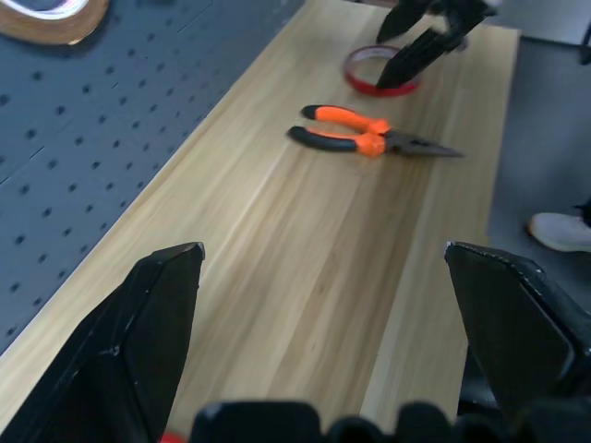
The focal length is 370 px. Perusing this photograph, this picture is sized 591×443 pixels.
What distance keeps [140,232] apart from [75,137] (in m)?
0.089

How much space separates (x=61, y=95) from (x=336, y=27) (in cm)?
37.3

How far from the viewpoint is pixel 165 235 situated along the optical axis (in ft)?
0.987

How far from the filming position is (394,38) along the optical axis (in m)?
0.388

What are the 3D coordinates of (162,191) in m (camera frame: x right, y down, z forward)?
(-0.119, -0.030, 0.327)

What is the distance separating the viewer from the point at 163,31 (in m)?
0.287

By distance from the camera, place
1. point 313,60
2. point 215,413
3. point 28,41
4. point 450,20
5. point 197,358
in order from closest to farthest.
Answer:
1. point 215,413
2. point 28,41
3. point 197,358
4. point 450,20
5. point 313,60

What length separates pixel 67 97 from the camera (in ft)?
0.757

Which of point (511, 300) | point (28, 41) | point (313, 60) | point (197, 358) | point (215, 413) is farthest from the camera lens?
point (313, 60)

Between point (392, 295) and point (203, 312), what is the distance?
13.9 centimetres

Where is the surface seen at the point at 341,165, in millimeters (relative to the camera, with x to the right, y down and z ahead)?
(43, -55, 341)

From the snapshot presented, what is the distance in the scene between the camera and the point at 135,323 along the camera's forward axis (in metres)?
0.065

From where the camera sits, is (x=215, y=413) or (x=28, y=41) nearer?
(x=215, y=413)

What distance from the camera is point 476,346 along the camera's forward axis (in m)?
0.090

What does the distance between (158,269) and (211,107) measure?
344mm

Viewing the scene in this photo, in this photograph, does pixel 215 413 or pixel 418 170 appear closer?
pixel 215 413

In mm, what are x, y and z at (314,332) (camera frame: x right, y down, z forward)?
(14, 76, 255)

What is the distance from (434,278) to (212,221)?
0.600ft

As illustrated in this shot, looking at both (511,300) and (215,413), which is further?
(511,300)

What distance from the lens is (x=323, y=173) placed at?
33.6 centimetres

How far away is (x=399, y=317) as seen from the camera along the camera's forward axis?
261 millimetres

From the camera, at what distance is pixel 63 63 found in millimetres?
221

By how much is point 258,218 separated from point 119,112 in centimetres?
13.4
